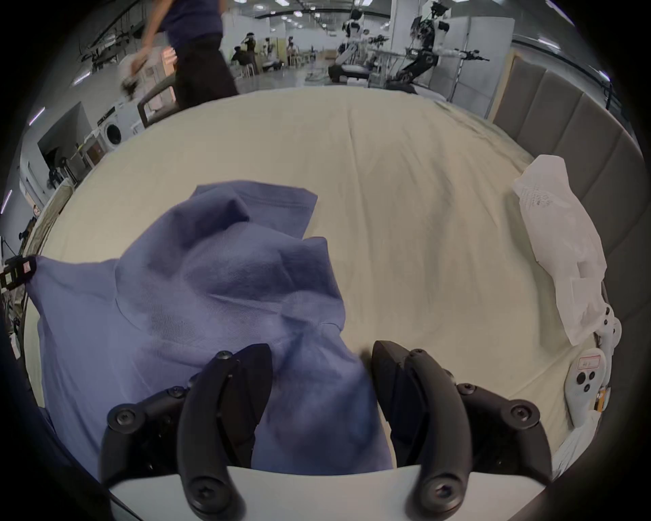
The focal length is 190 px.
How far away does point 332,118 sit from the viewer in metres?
0.255

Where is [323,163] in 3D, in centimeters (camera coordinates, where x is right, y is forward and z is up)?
(-0.2, 18.4, 10.1)

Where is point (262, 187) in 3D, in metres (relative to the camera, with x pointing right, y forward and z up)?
(-0.055, 0.154, 0.064)

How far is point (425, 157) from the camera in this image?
20.1cm

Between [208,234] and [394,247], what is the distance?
0.476ft

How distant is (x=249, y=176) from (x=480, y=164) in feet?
1.074

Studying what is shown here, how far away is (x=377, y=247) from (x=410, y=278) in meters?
0.032

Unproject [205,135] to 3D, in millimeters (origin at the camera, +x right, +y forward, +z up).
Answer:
(-213, 249, 221)

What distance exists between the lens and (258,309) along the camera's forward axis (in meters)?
0.119

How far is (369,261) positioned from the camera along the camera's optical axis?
12.9cm

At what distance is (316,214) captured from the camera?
0.149 metres

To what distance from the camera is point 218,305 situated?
0.119 metres

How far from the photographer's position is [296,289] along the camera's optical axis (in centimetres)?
12.4

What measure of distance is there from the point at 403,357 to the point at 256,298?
0.096 metres

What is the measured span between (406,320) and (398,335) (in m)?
0.011

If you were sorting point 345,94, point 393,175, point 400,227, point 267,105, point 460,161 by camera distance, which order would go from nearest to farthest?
point 400,227
point 393,175
point 460,161
point 267,105
point 345,94

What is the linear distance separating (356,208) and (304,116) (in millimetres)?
235

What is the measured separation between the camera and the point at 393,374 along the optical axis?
7.9 centimetres

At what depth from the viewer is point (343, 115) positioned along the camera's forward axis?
265 millimetres

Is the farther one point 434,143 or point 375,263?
point 434,143

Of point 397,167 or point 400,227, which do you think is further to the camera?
point 397,167

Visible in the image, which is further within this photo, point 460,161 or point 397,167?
point 460,161

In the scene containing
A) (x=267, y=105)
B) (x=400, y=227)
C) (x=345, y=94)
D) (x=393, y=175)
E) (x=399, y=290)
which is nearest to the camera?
(x=399, y=290)
